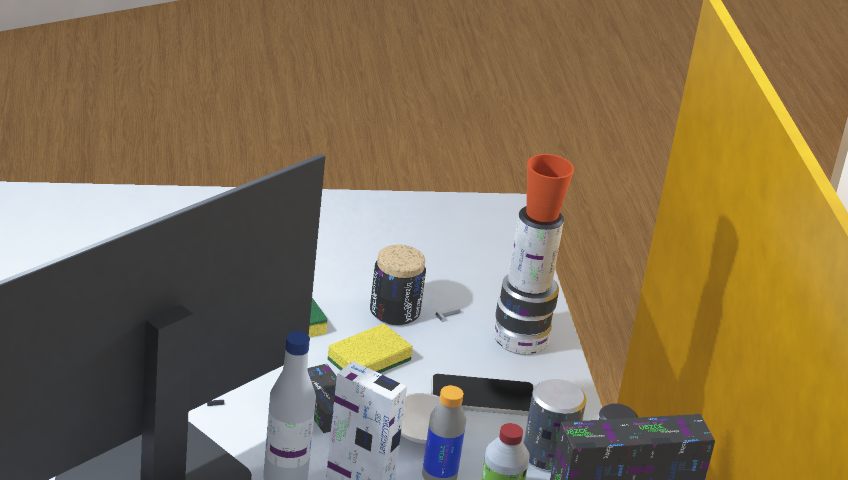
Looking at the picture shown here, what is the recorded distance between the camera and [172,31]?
5256 millimetres

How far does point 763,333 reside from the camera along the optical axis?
105.61 inches

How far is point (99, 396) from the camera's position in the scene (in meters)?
2.248

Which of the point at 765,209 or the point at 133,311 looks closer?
the point at 133,311

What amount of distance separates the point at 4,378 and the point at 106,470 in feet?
1.104

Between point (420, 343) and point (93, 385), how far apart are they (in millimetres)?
646

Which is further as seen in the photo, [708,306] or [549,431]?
[708,306]

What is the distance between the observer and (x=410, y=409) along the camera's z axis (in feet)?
8.484

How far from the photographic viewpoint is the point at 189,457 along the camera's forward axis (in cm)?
244.8

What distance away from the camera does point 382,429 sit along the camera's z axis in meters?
2.364

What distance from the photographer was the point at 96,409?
7.398ft

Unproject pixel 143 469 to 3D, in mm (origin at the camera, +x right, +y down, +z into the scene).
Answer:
(-363, 297, 2367)

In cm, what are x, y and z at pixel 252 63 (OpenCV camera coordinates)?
(-48.3, -49.7, 514.7)

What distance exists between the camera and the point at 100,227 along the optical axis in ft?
9.525

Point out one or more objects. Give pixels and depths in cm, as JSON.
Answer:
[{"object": "phone", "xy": [488, 393], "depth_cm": 264.1}, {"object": "bottle", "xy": [291, 415], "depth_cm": 235.8}]

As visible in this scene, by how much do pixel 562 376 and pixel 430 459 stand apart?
1.098 ft

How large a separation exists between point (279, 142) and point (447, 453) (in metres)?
2.455

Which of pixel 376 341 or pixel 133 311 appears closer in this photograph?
pixel 133 311
